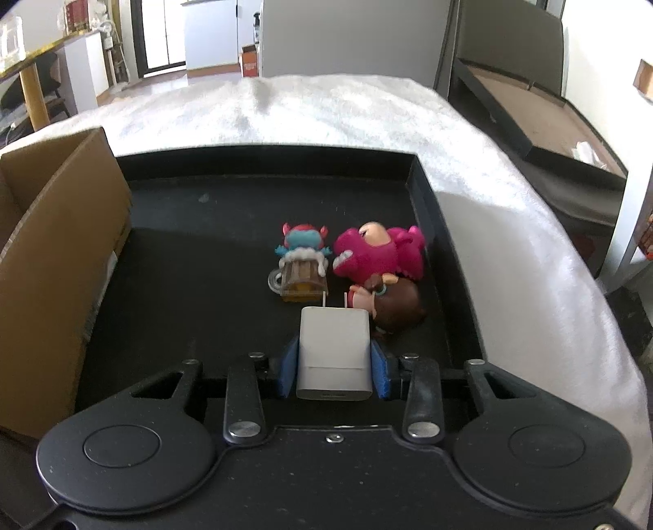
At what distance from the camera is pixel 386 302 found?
0.15 m

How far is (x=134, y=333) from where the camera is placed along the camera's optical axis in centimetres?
14.7

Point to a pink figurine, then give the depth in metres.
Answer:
[380,253], 0.162 metres

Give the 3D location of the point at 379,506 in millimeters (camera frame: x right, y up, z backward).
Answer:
(7, -38, -37)

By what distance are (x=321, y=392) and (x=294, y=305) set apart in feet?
0.22

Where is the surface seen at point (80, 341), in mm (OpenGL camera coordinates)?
(-144, -43, -123)

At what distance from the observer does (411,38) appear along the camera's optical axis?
1.08m

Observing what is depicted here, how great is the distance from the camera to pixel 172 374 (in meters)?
0.08

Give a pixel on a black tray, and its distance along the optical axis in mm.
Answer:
(425,192), 212 mm

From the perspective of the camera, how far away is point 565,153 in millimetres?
397

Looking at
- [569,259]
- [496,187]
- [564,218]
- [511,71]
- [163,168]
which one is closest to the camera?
[569,259]

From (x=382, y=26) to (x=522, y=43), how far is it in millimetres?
809

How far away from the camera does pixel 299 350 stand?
0.12 metres

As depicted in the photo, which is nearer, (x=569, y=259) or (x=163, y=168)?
(x=569, y=259)

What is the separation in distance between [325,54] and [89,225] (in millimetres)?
1363

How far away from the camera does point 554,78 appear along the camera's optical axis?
1.711 ft

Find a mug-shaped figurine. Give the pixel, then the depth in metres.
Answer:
(302, 263), 0.170 metres

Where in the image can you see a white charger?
(335, 351)

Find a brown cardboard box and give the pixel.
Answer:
(61, 261)

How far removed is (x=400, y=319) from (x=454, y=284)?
0.132 feet

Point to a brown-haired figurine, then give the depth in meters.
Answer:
(394, 304), 0.149 meters

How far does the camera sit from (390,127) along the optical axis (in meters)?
0.35

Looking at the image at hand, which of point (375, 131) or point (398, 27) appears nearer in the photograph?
point (375, 131)
